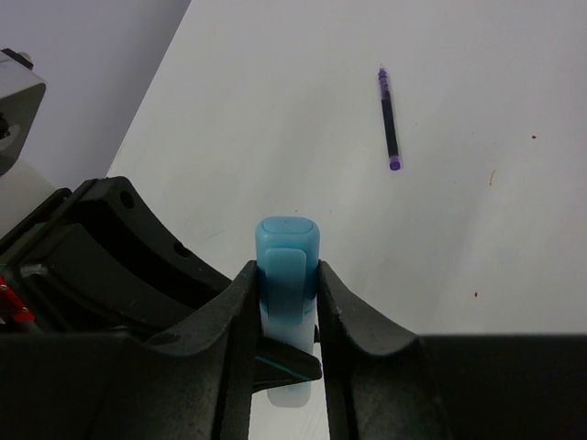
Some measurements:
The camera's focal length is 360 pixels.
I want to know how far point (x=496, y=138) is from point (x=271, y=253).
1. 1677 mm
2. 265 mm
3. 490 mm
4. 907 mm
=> 2
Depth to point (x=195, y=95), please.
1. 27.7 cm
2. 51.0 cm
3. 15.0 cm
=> 2
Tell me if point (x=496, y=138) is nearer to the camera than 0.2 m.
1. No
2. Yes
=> 1
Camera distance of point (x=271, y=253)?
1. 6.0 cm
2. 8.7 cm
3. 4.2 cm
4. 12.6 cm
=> 4
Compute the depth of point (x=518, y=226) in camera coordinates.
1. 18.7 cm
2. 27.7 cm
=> 2
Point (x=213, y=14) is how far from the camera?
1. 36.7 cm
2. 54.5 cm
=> 2
